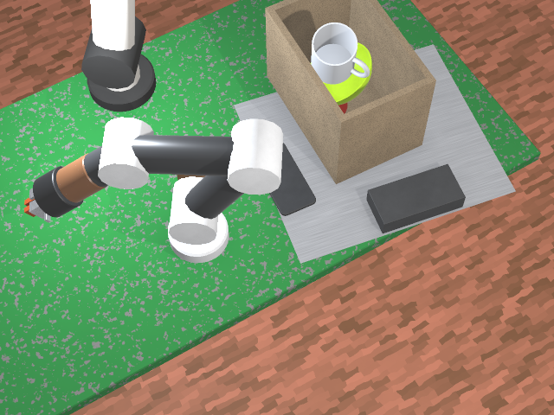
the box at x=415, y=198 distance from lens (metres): 1.93
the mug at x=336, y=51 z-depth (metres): 1.96
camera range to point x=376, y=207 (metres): 1.92
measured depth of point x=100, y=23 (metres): 1.88
